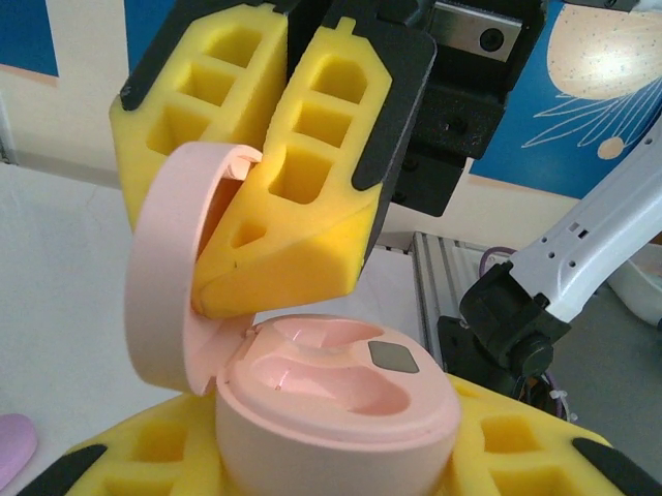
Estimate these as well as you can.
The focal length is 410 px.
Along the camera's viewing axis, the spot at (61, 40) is 58.8 centimetres out.
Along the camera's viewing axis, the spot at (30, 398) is 34.7 centimetres out.
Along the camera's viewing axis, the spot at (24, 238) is 50.3 centimetres out.
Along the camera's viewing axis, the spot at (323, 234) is 6.9 centimetres out.
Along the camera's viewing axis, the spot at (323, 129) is 8.0 centimetres out.
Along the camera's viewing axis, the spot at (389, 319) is 51.9 centimetres out.
